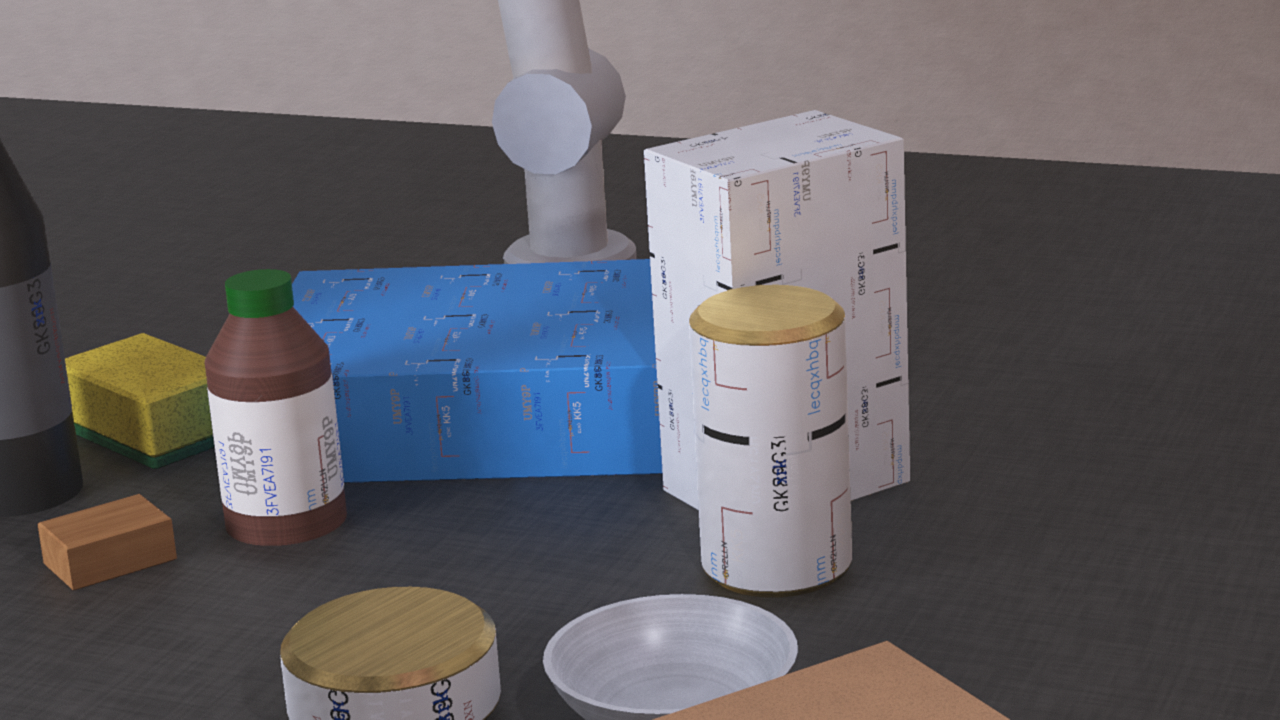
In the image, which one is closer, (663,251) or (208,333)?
(663,251)

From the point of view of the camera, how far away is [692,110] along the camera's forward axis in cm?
429.0

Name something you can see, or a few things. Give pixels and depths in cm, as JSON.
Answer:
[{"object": "can", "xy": [772, 439], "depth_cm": 102.9}, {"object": "box", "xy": [490, 369], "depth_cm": 117.8}]

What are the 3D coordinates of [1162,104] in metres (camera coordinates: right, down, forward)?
(0.879, -0.430, 4.154)

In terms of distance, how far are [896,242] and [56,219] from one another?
0.73 meters

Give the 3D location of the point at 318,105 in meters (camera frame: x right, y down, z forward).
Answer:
(-0.582, -0.461, 4.469)

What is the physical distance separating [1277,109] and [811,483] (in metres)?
3.23

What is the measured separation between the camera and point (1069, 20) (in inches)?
187.03

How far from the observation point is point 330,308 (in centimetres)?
127.4

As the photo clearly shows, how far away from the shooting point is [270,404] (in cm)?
111.4

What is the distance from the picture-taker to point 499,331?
1.23m

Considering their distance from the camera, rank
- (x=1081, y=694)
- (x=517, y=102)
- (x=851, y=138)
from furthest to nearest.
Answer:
(x=517, y=102) > (x=851, y=138) > (x=1081, y=694)

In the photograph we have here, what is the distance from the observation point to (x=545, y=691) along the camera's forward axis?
0.99 metres

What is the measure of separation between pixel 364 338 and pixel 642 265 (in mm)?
166

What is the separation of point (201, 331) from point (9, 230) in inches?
11.10

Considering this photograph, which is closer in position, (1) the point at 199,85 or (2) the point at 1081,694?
(2) the point at 1081,694

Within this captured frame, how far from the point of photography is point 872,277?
1.12 metres

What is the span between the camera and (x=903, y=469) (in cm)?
116.0
